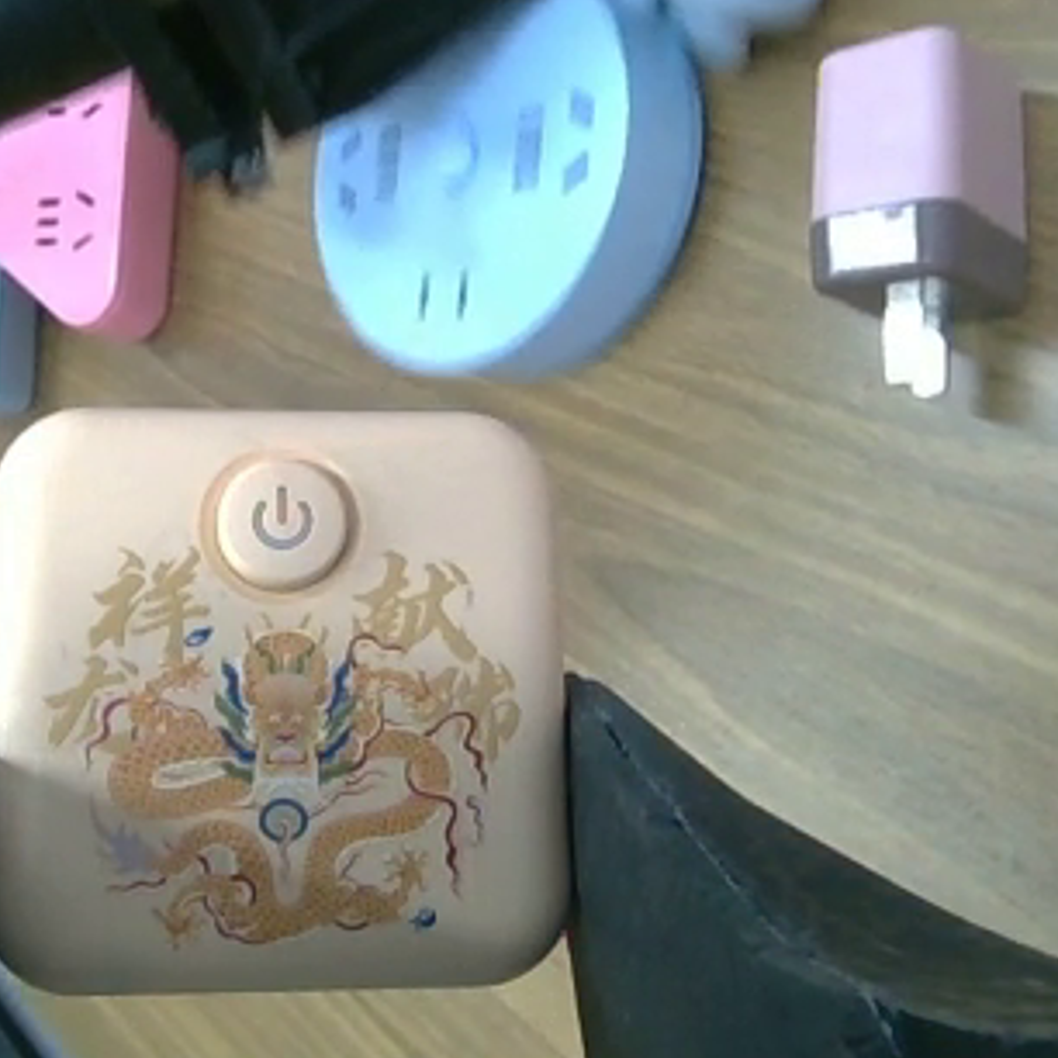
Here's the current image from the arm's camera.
> Suppose a leash fixed at the camera lets a toy go as far as the pink adapter @ (67, 191) at most. Could the toy get to the power button @ (281, 509)?
(A) no (B) yes
B
> Would the horizontal pixel coordinate of the centre be smaller than that of the power button @ (281, 509)?
(A) yes (B) no
B
> To centre the power button @ (281, 509) by trimming the frame, which side should I trim, left or right?
(A) right (B) left
A
> Would it be a mistake to say the power button @ (281, 509) is farther from the camera than the pink adapter @ (67, 191)?
(A) yes (B) no
A
